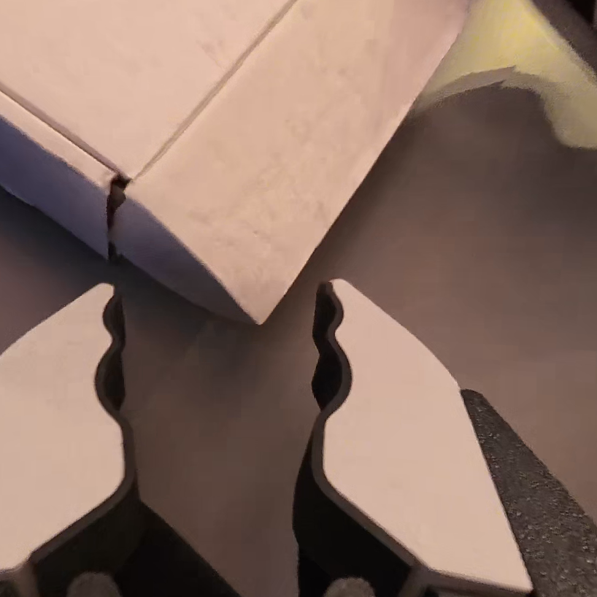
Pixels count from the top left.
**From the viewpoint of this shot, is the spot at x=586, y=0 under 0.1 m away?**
nope

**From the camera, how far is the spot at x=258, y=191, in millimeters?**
137

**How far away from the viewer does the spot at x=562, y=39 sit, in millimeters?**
280

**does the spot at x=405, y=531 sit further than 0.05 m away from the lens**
yep

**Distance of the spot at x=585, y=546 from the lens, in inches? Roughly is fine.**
3

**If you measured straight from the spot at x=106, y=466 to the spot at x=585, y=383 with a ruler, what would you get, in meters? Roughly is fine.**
0.21

